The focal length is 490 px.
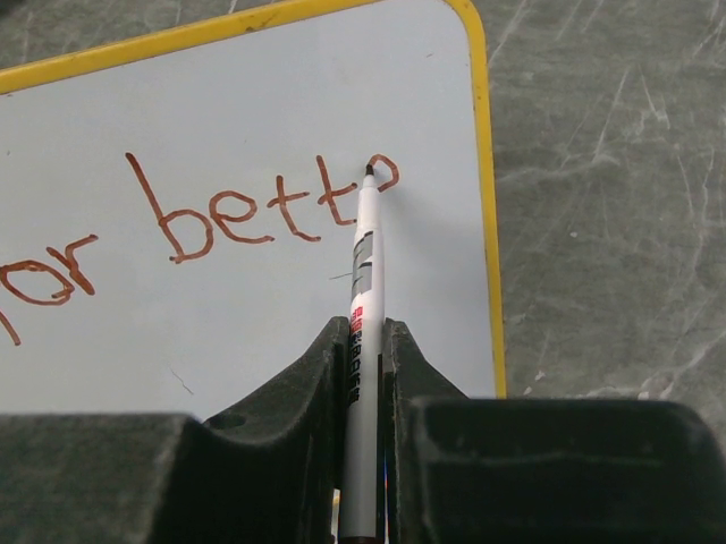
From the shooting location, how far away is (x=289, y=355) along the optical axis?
0.774 ft

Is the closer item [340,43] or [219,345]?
[340,43]

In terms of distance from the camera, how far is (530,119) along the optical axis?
1.357ft

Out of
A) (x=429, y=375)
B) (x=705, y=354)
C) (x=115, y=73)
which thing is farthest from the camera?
(x=705, y=354)

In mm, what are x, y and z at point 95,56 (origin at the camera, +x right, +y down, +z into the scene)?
(-81, -66, 153)

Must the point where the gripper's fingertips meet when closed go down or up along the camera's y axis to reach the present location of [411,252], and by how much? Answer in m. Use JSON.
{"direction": "up", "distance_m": 0.027}

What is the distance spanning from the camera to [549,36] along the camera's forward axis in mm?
434

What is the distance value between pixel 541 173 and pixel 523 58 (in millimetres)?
113

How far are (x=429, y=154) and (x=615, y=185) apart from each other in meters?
0.28

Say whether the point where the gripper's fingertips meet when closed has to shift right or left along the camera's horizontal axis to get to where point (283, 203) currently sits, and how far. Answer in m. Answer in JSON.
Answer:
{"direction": "left", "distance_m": 0.033}

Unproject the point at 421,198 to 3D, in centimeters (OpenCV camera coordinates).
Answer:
(2.4, -3.0, 19.9)

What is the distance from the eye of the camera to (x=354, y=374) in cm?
12.1

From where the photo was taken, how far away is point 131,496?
0.03 m

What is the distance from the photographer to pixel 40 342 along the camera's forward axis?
0.683ft

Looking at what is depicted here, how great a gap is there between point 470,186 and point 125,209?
0.431 feet

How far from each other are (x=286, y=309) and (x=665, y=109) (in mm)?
388

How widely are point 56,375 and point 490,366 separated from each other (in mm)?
207

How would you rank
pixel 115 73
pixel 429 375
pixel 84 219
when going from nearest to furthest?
pixel 429 375 < pixel 115 73 < pixel 84 219

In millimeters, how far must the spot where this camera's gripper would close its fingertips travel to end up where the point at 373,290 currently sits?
13

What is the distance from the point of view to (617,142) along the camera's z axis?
1.330 feet

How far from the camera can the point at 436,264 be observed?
0.22m

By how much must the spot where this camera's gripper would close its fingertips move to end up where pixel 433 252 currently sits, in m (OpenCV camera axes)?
(0.029, -0.027, 0.066)

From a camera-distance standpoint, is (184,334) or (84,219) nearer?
(84,219)

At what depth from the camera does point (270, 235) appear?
19.8 cm

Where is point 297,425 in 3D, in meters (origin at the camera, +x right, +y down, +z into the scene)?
(-0.009, 0.022, 0.072)

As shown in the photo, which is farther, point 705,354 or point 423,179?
point 705,354

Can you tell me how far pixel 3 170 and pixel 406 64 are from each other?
0.14 meters
